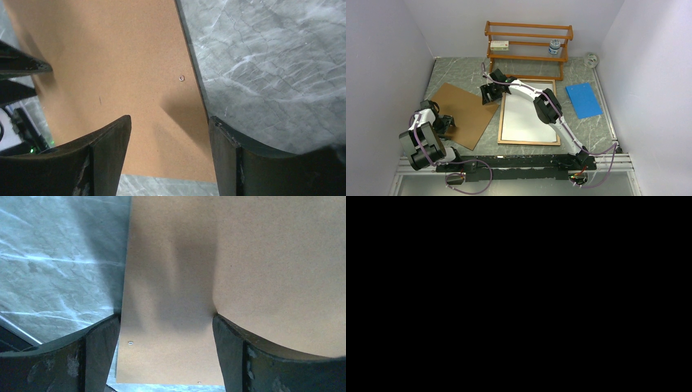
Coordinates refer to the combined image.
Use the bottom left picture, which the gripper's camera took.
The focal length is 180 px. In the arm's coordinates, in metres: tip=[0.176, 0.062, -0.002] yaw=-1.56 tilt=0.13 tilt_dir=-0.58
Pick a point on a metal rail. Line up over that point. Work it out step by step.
Metal rail: pixel (20, 328)
Where the gripper would land: (165, 315)
Offset right in the image ≈ -0.127 m
Offset up in the image ≈ -0.013 m
Image right, in the arm's axes = (cos(yaw), sin(yaw)) = (cos(-1.56), sin(-1.56)) = (0.011, -1.000)
Image up, in the arm's axes = (-sin(yaw), cos(yaw)) = (1.000, 0.011)
Move = offset right · image right + offset up · image up = -0.127 · (0.011, -1.000) + (-0.013) · (1.000, 0.011) = (-0.014, 0.127) m
Target = tip + move = (0.176, 0.062) + (-0.014, 0.127) = (0.162, 0.189) m
Length of the move = √((-0.014)² + 0.127²) = 0.128 m
Lined up to begin with (within 0.02 m)? 0.128 ≥ 0.02, so no
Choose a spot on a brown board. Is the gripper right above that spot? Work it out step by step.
Brown board: pixel (253, 257)
Where the gripper would land: (165, 315)
Offset right in the image ≈ 0.055 m
Offset up in the image ≈ 0.060 m
Image right, in the arm's axes = (cos(yaw), sin(yaw)) = (cos(-1.56), sin(-1.56)) = (0.011, -1.000)
Image up, in the arm's axes = (-sin(yaw), cos(yaw)) = (1.000, 0.011)
Move = offset right · image right + offset up · image up = 0.055 · (0.011, -1.000) + 0.060 · (1.000, 0.011) = (0.061, -0.054) m
Target = tip + move = (0.176, 0.062) + (0.061, -0.054) = (0.237, 0.008) m
Length of the move = √(0.061² + (-0.054)²) = 0.081 m
Lined up (within 0.02 m)? 0.081 ≥ 0.02, so no
